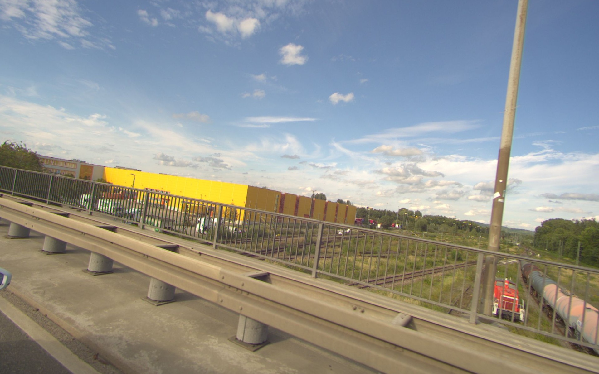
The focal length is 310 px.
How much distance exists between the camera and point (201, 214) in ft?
22.8

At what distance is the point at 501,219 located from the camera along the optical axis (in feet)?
14.2

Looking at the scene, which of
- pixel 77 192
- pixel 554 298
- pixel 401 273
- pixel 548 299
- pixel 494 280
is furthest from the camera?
pixel 401 273

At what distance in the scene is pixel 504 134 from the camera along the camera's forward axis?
4.46m

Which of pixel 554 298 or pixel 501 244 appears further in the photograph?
pixel 554 298

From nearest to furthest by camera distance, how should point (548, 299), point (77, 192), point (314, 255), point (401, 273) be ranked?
point (77, 192) < point (548, 299) < point (401, 273) < point (314, 255)

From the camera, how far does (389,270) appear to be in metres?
59.2

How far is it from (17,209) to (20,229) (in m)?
0.91

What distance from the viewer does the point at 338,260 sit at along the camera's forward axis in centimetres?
5627

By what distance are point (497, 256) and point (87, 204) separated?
34.5 feet

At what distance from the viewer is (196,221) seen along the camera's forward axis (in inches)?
274

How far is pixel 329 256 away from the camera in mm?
66412

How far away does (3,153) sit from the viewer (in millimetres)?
48437

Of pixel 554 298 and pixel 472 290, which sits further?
pixel 472 290

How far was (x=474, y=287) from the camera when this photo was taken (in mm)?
55848

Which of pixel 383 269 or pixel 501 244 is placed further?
pixel 383 269

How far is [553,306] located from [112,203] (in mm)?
49618

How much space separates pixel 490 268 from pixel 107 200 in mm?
9417

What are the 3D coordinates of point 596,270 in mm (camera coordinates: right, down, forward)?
(3449, 840, 3588)

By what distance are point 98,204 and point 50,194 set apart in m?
2.72

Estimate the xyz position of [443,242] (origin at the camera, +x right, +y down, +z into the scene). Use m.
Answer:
(2.08, 0.66, 4.48)

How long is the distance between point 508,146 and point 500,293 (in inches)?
1652

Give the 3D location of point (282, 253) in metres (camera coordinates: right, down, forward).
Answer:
(-3.59, 10.74, 59.30)
